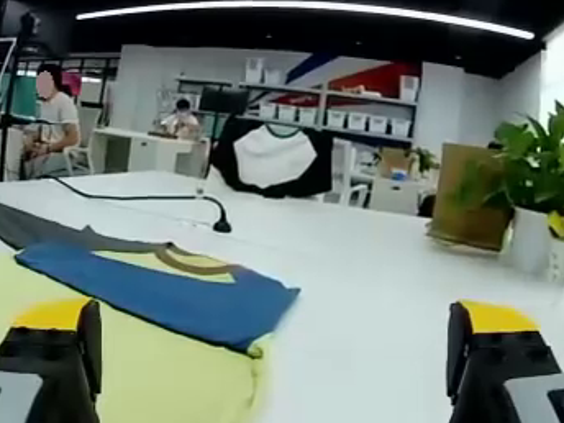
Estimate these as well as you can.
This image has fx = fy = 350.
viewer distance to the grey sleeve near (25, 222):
17.9 inches
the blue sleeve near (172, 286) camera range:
15.3 inches
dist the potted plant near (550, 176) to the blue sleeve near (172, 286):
26.6 inches
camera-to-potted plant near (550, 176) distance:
20.7 inches
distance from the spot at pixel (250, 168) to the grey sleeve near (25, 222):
35.4 inches
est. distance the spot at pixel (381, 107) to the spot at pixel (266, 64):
74.5 inches
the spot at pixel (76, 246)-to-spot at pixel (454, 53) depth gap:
159.8 inches
